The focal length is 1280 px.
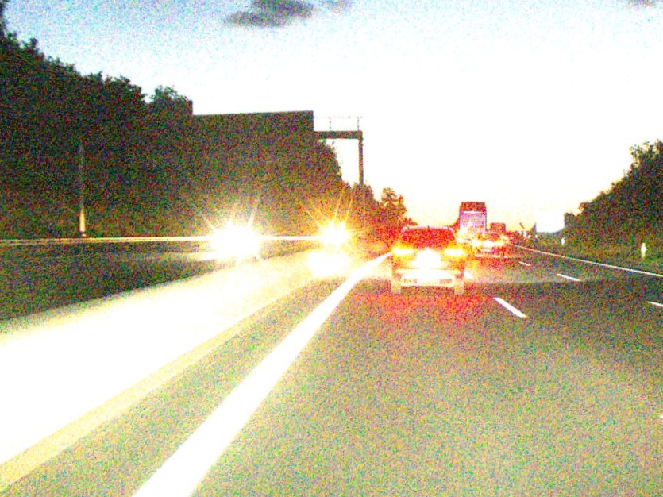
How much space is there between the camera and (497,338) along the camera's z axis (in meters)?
18.8

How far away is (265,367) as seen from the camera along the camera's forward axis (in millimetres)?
14318

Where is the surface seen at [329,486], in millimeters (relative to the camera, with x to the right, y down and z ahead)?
(-8, 1385, 7895)

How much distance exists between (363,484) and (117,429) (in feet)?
8.85

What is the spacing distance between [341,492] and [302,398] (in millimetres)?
4200

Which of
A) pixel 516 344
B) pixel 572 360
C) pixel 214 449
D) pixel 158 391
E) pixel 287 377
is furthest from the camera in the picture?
pixel 516 344

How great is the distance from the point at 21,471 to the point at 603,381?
7090mm

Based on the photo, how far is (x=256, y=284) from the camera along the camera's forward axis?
79.6ft

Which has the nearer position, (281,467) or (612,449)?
(281,467)

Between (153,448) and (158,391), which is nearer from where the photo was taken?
(153,448)

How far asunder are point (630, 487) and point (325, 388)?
16.7ft

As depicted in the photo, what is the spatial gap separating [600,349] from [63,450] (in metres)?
9.80

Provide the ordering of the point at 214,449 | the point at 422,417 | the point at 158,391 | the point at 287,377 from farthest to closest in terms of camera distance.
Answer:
the point at 287,377 → the point at 158,391 → the point at 422,417 → the point at 214,449

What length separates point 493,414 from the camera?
10.9 metres

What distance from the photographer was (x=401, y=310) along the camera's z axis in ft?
83.3

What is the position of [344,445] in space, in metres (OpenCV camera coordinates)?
(0.10, 1.36, 9.30)

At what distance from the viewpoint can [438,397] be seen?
472 inches

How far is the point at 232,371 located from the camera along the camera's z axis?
13.8 m

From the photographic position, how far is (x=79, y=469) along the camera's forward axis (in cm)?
833

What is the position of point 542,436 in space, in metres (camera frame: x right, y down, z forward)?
(1.61, 1.37, 9.74)

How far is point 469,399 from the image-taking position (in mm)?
11782

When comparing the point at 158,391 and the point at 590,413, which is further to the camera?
the point at 158,391

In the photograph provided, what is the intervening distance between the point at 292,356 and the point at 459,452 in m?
6.81
